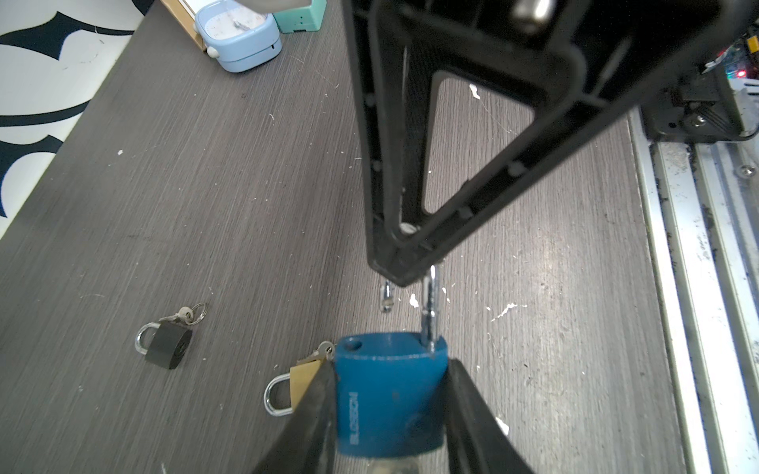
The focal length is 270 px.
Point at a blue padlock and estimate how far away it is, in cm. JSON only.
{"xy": [388, 371], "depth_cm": 8.3}
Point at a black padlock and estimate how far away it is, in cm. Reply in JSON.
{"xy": [172, 336], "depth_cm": 24.3}
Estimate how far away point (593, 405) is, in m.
0.194
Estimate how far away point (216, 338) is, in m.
0.249
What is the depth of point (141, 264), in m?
0.288
